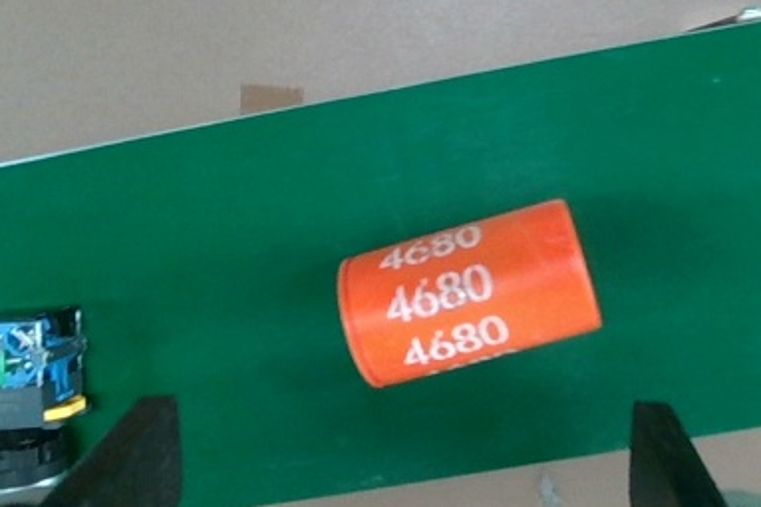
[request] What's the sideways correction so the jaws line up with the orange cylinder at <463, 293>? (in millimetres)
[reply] 11 mm to the right or so.
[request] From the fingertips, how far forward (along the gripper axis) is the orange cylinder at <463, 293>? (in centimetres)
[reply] About 4 cm, forward only.
